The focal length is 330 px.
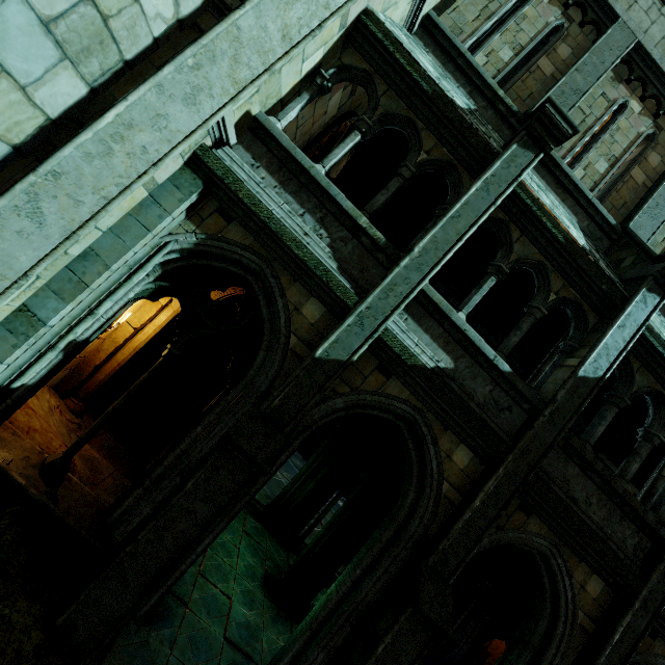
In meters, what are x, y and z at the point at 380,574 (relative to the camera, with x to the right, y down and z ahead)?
(0.71, 3.57, 4.92)

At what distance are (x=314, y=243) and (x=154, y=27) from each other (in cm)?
267

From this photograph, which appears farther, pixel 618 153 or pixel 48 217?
pixel 618 153

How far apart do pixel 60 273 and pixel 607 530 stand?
29.3 feet

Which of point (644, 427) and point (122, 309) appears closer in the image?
point (122, 309)

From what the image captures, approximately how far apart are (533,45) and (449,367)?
24.5 feet

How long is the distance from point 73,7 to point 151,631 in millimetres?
6819

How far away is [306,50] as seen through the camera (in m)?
4.64

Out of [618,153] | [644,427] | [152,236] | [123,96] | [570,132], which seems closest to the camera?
[123,96]

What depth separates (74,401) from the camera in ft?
22.3

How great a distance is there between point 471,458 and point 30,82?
6.51 metres

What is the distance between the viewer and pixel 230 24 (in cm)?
318

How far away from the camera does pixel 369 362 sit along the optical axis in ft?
16.2

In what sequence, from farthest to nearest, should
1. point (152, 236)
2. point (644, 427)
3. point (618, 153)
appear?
point (618, 153) > point (644, 427) > point (152, 236)

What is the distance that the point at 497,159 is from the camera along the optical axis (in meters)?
5.11

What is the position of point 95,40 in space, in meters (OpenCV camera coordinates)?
(-1.97, -2.42, 2.75)

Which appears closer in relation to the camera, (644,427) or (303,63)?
(303,63)

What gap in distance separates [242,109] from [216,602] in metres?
7.95

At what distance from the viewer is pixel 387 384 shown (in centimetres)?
496

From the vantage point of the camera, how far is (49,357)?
4.28 metres

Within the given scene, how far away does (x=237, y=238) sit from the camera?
4676 millimetres

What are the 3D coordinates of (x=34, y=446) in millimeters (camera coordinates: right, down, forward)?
(-4109, 1571, 4590)

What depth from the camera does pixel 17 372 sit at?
4148 millimetres
